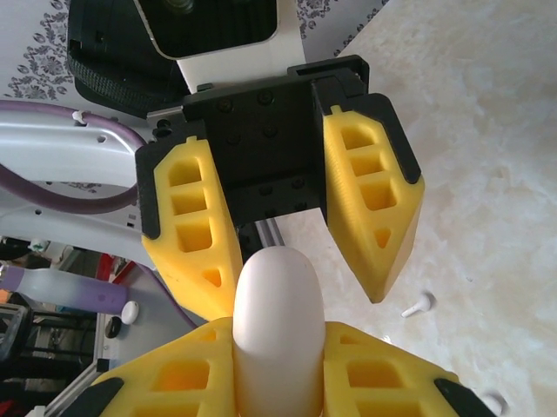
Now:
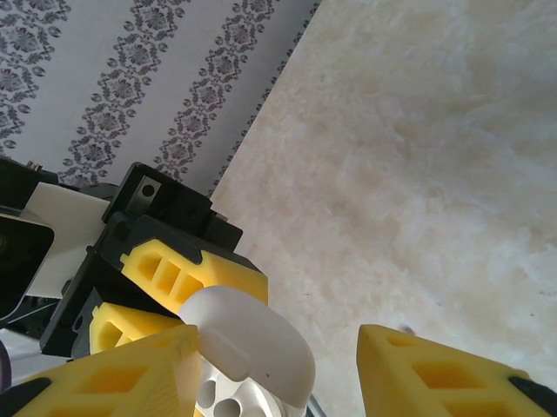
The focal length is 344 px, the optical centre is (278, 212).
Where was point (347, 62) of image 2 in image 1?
[447, 20]
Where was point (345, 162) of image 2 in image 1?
[414, 124]
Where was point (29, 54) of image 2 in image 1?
out of view
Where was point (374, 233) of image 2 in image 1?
[424, 199]
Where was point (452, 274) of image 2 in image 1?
[493, 255]
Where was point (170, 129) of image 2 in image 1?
hidden
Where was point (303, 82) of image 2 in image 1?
[392, 33]
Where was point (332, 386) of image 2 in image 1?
hidden
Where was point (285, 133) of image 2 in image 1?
hidden
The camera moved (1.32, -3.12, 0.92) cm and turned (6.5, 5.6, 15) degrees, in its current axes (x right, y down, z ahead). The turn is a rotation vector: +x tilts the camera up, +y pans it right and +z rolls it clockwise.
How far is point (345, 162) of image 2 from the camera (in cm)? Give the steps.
Match in image 1: (414, 124)
Lens distortion: small
Corrected for the turn = (414, 124) rotated by (-6.5, -5.6, -15) degrees = (353, 140)
Disparity in y = 140 - 162 = -22 px
Pixels from centre = 140 - 212 = -72 px
Depth = (focal length * move down - pixels from centre * move ahead) / disparity = (344 * (-3.12) - (-72) * 0.92) / (-22) = (-1073.28 - (-66.24)) / (-22) = -1007.04 / (-22) = 45.8 cm
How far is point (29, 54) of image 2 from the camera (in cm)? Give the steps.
Match in image 1: out of view, so can't triangulate
Estimated depth: about 47.2 cm
